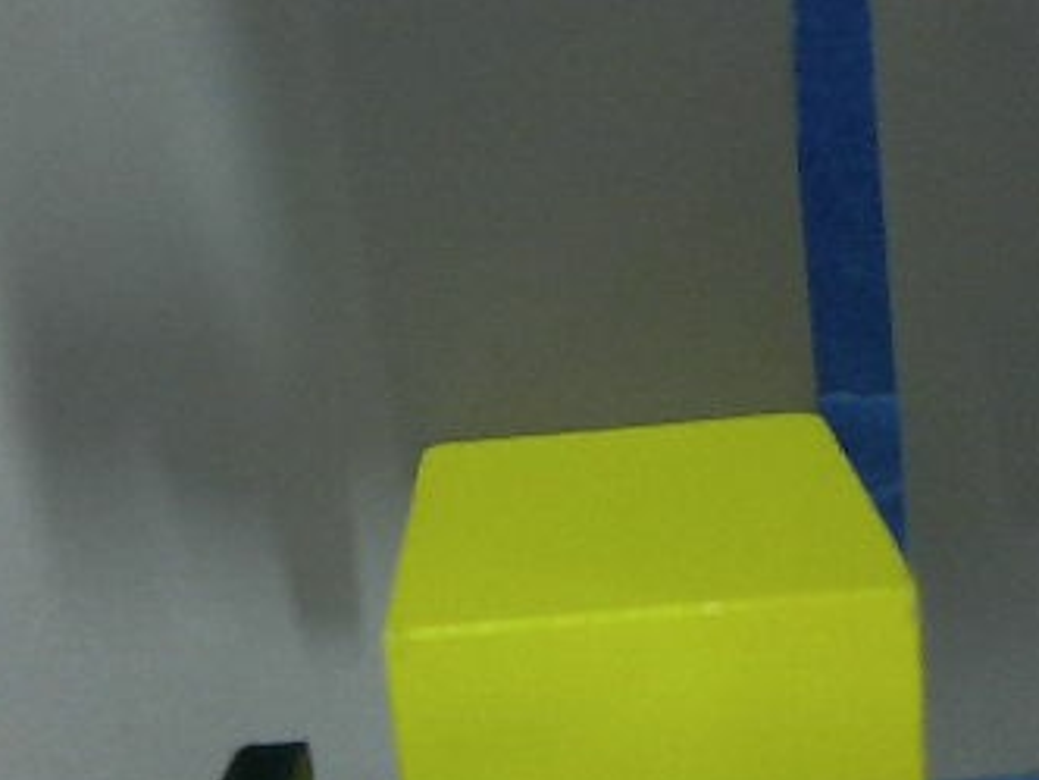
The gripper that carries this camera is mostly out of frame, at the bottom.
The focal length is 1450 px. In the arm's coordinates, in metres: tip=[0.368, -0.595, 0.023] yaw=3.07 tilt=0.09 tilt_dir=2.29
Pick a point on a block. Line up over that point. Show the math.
Block: pixel (655, 671)
Going straight down, the gripper lands at: (731, 774)
Gap right in the image ≈ -0.010 m
Gap up in the image ≈ 0.022 m
Image right, in the arm's axes = (cos(yaw), sin(yaw)) = (cos(3.07), sin(3.07)) = (-0.997, 0.072)
Image up, in the arm's axes = (-sin(yaw), cos(yaw)) = (-0.072, -0.997)
Move = gap right × image right + gap up × image up = -0.010 × (-0.997, 0.072) + 0.022 × (-0.072, -0.997) = (0.008, -0.023) m
Target = tip + move = (0.368, -0.595) + (0.008, -0.023) = (0.376, -0.618) m
Length of the move = √(0.008² + (-0.023)²) = 0.024 m
Lined up to begin with (within 0.02 m)? 0.024 ≥ 0.02, so no
